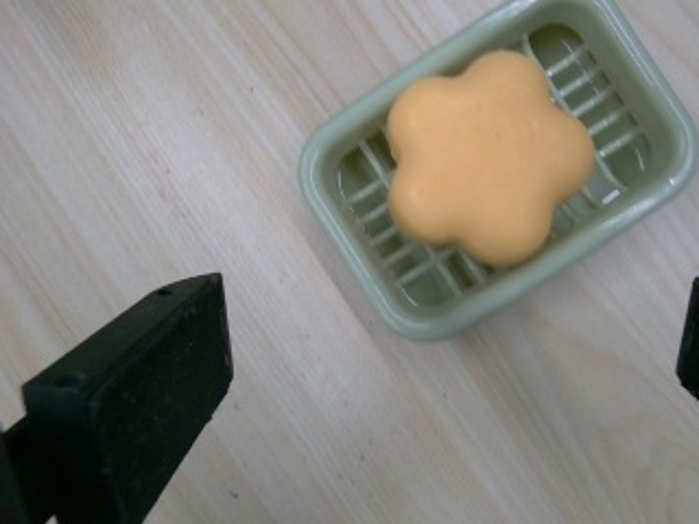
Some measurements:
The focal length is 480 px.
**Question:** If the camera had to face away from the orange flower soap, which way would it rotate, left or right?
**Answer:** left

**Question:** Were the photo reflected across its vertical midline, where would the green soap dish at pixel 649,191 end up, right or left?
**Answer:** left

